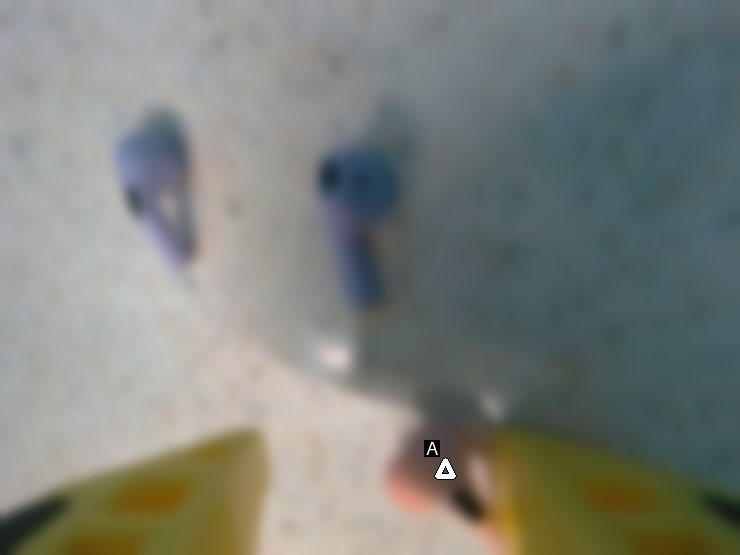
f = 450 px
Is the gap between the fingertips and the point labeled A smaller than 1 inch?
yes
